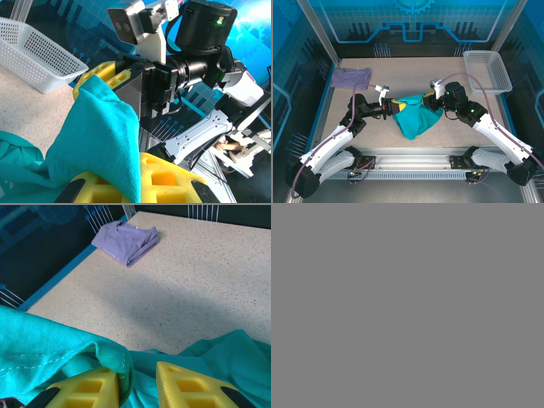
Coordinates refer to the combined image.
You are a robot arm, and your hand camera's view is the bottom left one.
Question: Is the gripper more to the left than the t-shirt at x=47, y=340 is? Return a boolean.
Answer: False

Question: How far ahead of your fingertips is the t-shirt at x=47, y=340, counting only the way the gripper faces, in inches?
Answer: I'd say 0.3 in.

